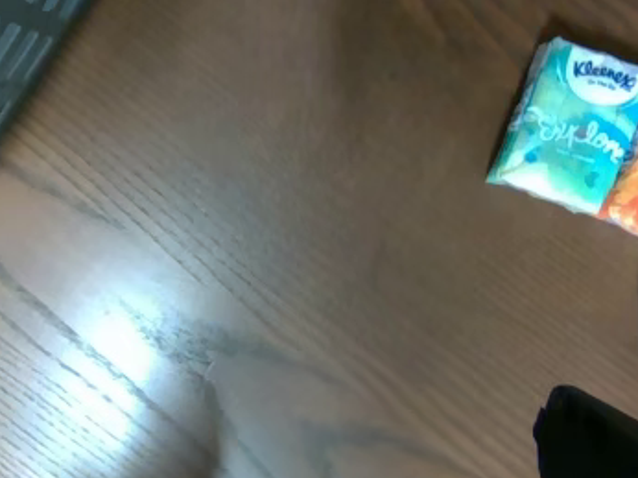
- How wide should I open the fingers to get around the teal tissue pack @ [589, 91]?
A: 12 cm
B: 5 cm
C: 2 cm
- B
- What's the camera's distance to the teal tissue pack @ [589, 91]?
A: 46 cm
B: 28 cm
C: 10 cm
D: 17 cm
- B
